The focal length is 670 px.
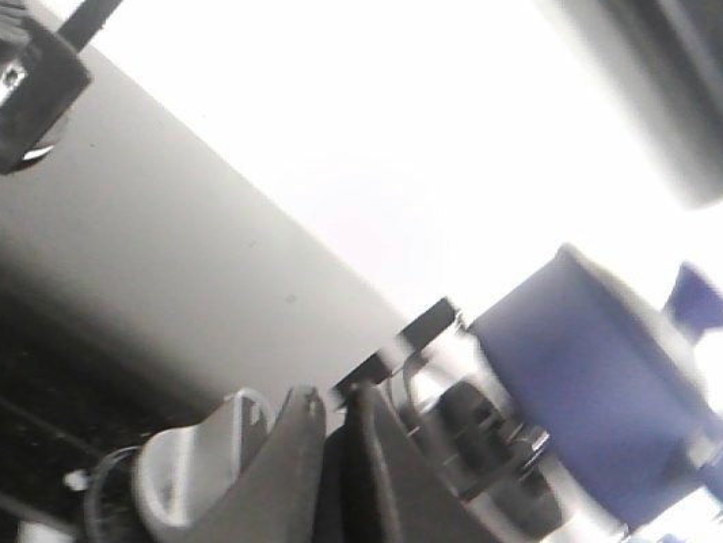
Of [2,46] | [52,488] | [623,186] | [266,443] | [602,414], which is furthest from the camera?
[623,186]

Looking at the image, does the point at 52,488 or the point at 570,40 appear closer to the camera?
the point at 52,488

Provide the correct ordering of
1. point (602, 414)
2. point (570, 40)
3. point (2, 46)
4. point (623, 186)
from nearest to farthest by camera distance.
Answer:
point (2, 46) < point (602, 414) < point (570, 40) < point (623, 186)

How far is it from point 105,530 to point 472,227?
21.46 inches

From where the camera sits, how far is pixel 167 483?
0.189m

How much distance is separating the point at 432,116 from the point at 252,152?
0.168m

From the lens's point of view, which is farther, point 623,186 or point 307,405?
point 623,186

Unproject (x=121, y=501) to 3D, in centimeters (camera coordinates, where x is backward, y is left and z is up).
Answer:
(-19.3, 6.9, -6.6)

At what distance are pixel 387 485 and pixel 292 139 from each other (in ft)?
1.788

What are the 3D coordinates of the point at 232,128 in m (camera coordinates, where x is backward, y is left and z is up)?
(-0.583, 0.114, 0.126)

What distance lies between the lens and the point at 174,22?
53.0 cm

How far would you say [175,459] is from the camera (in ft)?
0.644

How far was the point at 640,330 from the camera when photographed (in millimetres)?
364

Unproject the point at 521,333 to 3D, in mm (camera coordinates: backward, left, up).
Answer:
(-408, -96, -37)

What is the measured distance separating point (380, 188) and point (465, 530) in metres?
0.582

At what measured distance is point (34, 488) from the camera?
0.174 m

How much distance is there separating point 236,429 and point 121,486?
3.9cm

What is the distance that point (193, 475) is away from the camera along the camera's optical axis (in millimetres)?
190

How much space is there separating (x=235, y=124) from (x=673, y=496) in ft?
1.405

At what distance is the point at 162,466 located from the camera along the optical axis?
0.193 meters

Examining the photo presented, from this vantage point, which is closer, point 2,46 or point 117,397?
point 117,397

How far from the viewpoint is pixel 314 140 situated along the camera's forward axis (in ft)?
1.982

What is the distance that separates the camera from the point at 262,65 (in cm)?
56.1
